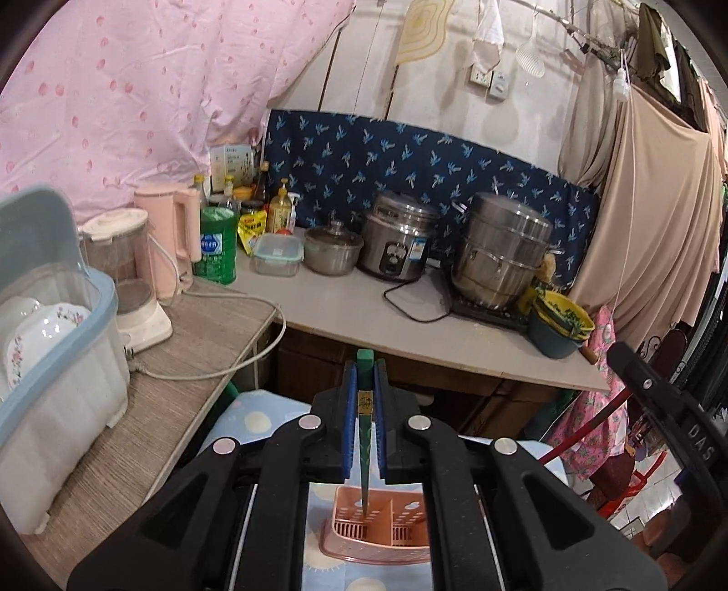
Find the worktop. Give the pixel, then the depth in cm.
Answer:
(371, 314), 72.2 cm

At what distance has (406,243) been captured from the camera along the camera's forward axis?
0.832 metres

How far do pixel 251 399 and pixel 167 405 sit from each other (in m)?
0.165

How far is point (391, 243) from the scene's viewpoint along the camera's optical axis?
0.833m

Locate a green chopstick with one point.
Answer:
[364,437]

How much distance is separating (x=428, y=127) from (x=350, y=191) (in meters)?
0.428

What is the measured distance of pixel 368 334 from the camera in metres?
0.645

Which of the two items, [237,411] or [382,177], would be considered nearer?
[237,411]

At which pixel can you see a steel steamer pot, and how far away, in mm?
[500,250], 711 mm

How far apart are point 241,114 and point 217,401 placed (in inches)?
35.35

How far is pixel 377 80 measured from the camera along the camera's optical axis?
35.62 inches

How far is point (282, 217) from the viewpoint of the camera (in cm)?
94.4

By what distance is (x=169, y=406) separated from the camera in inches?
12.53

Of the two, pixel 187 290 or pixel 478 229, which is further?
pixel 478 229

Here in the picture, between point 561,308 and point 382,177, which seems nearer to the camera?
point 561,308

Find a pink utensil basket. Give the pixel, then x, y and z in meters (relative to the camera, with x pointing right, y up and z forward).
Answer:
(386, 532), at (0.024, -0.256, 0.219)

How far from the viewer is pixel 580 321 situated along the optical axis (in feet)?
2.178

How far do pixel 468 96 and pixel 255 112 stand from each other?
84.9 centimetres

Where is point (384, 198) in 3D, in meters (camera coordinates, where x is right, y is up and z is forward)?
(0.061, 0.294, 0.819)

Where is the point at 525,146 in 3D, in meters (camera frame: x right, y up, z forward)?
(0.697, 0.644, 0.946)

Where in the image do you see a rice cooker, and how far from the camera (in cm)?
[398, 241], 82.8 cm

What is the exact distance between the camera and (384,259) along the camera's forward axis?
2.809 ft
